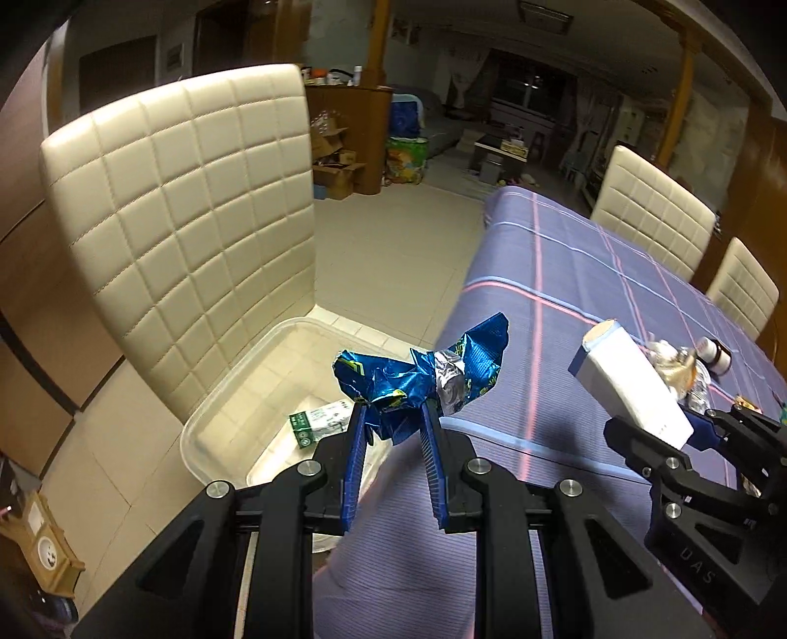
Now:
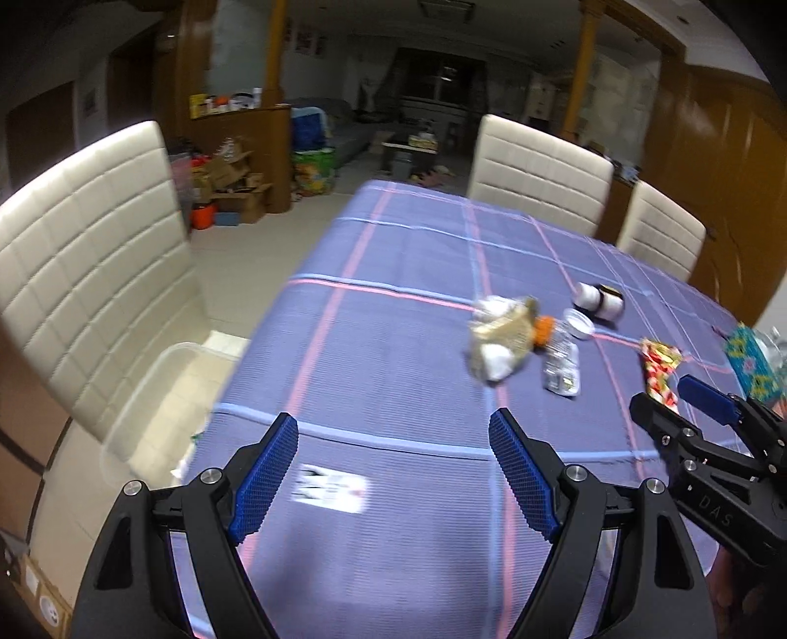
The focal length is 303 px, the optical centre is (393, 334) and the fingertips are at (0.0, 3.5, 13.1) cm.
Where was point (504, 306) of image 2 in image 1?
[673, 352]
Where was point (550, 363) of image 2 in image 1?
[693, 407]
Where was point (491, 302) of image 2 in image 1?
[661, 344]
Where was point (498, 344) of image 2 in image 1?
[673, 386]
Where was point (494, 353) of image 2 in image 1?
[671, 394]
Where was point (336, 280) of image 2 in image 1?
[532, 292]
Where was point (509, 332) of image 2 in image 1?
[682, 377]
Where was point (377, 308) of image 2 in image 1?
[574, 331]
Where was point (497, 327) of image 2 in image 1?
[676, 371]
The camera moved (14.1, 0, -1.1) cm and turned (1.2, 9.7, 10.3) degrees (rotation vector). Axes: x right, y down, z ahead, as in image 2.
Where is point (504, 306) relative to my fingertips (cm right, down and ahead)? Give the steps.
In image 1: (673, 352)
Lens distortion: too large to triangulate
Estimated depth ≈ 27.4 cm
Right of the camera ≈ 10.6 cm
Down from the camera ≈ -2.6 cm
From the fingertips = (right, down, depth) - fingertips = (10.6, -2.6, 27.4) - (0.0, 3.5, 13.1) = (10.6, -6.1, 14.3) cm
Between the fingers? no
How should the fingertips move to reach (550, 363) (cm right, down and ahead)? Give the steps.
In image 1: (693, 407)
Lens distortion: too large to triangulate
Estimated depth ≈ 25.1 cm
Right of the camera ≈ 14.5 cm
Down from the camera ≈ 2.7 cm
From the fingertips = (right, down, depth) - fingertips = (14.5, 2.7, 25.1) - (0.0, 3.5, 13.1) = (14.5, -0.8, 12.0) cm
Between the fingers? no
